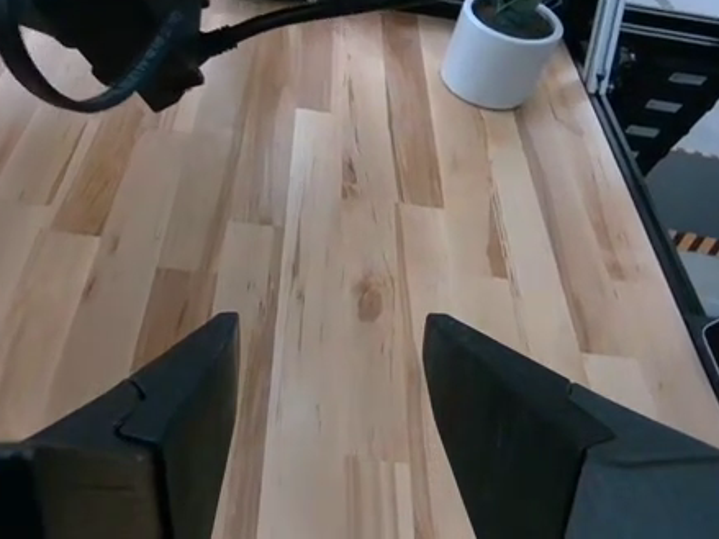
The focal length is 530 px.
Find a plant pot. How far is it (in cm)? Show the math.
Position in the image: (495, 63)
Edges: (452, 35), (543, 67)
Size in the image = √((543 − 452)² + (67 − 35)²) = 96 px
Real size ≈ 9.2 cm
Distance = focal length × real size / size in the image = 530 × 9.2 / 96 = 50.8 cm
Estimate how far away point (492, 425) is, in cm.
7.8
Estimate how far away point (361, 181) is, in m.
0.45
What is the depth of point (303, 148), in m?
0.47
